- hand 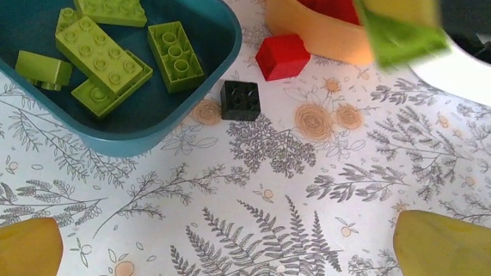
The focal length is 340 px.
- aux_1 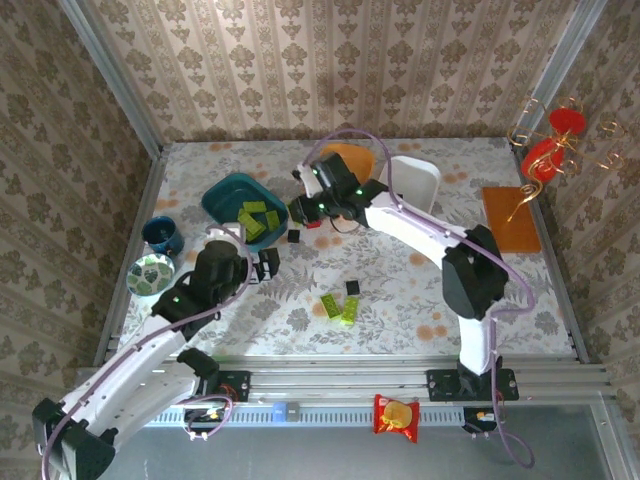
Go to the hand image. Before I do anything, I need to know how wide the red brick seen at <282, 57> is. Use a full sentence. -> Width-wise, the red brick seen at <282, 57> comes in at 5.2 cm.
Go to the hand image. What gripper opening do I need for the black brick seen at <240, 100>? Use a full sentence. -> A grasp on the black brick seen at <240, 100> requires a jaw opening of about 3.5 cm.
